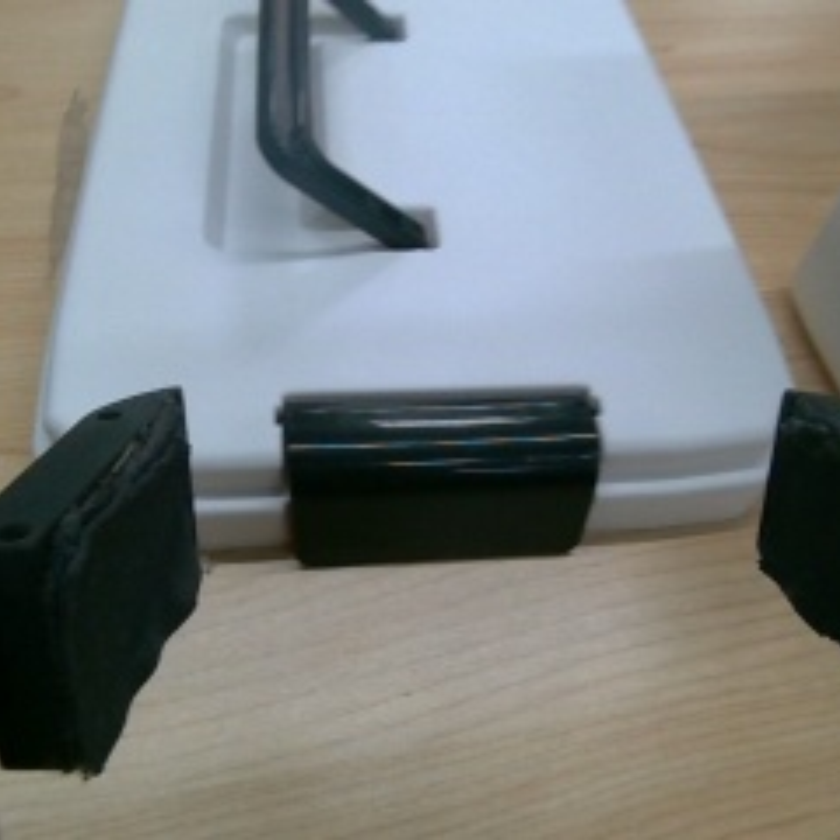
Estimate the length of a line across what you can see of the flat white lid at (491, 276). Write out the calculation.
True size ≈ 16.9 cm
Edge pixels: (61, 276), (747, 276)
Apparent size = 747 - 61 = 686 px
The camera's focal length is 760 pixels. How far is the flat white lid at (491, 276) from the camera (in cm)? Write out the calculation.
Depth = focal length · true size / apparent size = 760 · 16.9 / 686 = 18.7 cm
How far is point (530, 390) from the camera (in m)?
0.169
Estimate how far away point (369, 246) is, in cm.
19.2
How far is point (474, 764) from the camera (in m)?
0.152
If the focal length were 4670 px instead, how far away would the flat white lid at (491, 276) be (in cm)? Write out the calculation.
Depth = focal length · true size / apparent size = 4670 · 16.9 / 686 = 115.0 cm
